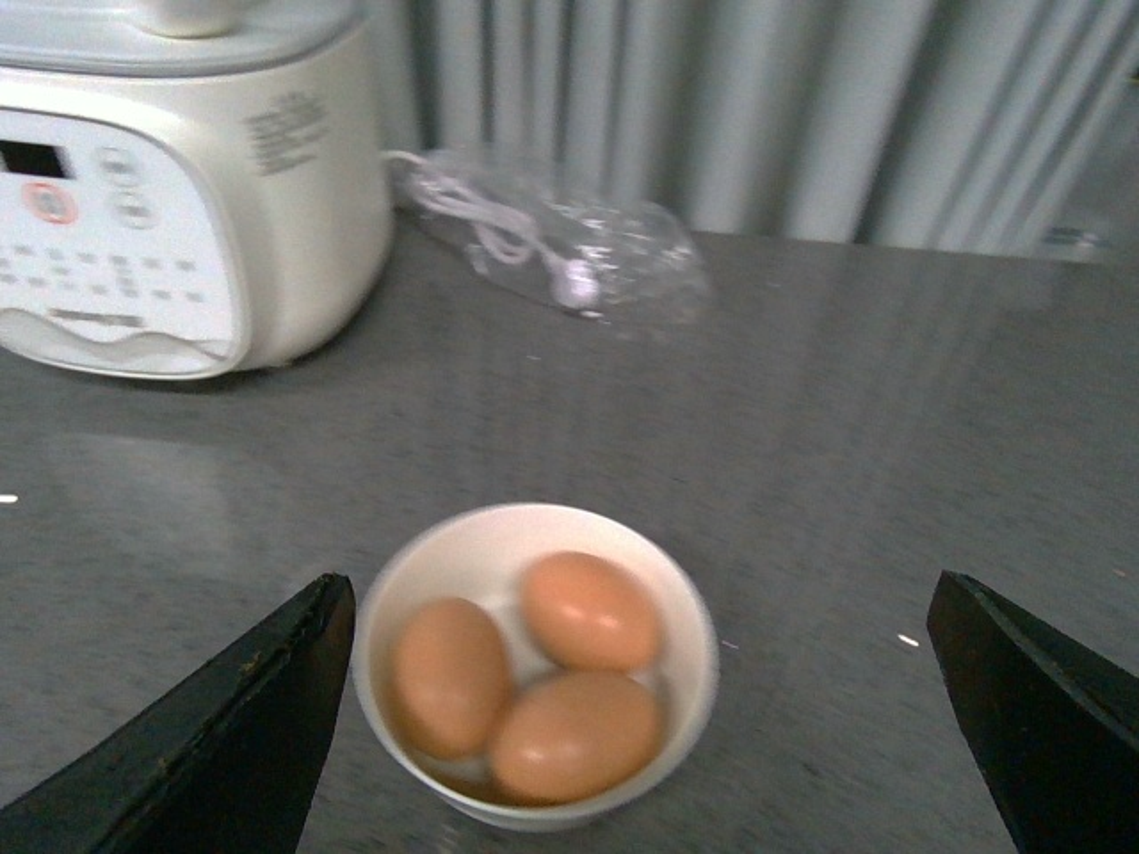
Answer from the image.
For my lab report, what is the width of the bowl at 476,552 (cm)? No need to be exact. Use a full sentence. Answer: From the image, the width of the bowl at 476,552 is estimated at 12 centimetres.
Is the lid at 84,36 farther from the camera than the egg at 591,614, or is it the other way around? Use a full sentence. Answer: In terms of distance to the camera, between the lid at 84,36 and the egg at 591,614 the larger belongs to the lid.
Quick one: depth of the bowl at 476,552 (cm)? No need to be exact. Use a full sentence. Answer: From where the picture was taken, the bowl at 476,552 is about 27 centimetres away.
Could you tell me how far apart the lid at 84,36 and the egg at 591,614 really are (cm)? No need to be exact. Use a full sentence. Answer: Between the lid at 84,36 and the egg at 591,614, the distance is 32 centimetres.
